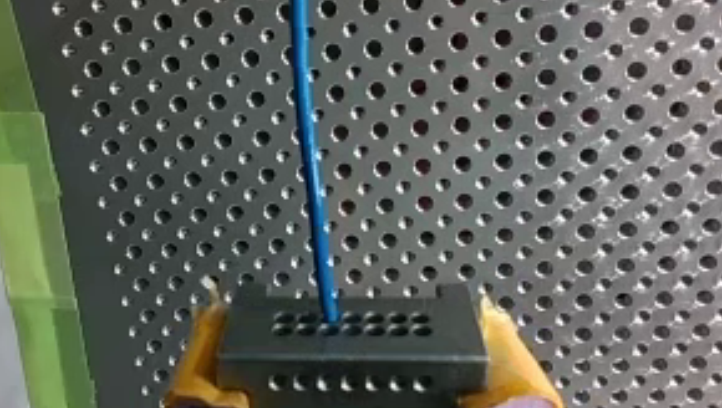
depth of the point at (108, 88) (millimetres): 377
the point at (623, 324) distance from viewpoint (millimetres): 404
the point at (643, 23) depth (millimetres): 350
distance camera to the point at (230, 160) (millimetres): 386
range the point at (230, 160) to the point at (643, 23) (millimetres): 208
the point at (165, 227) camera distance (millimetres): 402
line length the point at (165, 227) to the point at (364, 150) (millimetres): 117
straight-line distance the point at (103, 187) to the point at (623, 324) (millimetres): 287
